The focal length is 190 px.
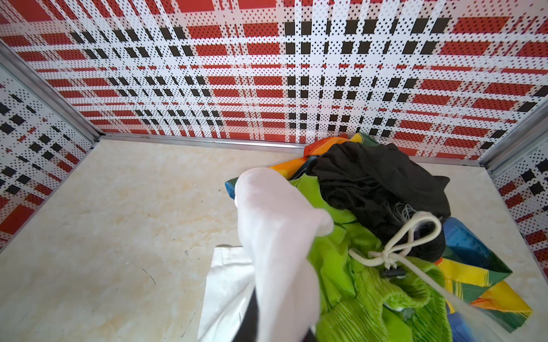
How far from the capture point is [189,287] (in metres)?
0.372

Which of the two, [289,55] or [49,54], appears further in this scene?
[49,54]

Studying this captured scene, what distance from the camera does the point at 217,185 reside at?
19.67 inches

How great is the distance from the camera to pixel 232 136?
62.8 cm

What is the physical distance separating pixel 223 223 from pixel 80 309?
0.297m

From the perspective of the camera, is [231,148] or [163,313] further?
[231,148]

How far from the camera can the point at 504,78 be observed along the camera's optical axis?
35.6 centimetres

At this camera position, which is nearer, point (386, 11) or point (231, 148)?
point (386, 11)

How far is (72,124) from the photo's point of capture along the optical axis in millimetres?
624

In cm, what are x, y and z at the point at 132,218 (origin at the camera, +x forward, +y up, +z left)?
(46.7, -11.8, 35.4)

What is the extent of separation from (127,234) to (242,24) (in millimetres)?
495

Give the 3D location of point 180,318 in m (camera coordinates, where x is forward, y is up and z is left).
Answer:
(0.345, -0.257, 0.175)

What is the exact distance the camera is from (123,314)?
1.169 feet

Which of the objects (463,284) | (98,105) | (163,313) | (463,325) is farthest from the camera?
(98,105)

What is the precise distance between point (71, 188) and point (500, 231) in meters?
1.040

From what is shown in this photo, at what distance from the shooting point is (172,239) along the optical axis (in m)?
0.428

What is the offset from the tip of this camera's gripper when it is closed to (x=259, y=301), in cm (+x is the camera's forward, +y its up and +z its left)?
(-2.4, 0.4, 0.5)

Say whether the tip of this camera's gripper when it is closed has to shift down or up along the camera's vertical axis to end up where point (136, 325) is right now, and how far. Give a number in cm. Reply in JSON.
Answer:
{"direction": "down", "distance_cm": 21.8}

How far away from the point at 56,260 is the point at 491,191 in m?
0.982

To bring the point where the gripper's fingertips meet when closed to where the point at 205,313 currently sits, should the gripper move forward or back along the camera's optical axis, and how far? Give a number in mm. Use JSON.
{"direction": "forward", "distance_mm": 237}

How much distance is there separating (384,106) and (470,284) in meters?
0.347

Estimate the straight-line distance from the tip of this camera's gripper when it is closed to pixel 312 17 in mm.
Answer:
392

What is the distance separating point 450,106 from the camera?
420 mm

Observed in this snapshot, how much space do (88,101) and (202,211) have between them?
0.505 m

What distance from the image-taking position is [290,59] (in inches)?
15.97

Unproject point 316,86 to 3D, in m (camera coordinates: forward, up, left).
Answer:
(0.447, 0.175, -0.092)

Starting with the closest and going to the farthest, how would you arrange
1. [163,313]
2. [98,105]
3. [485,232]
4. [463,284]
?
[463,284]
[163,313]
[485,232]
[98,105]
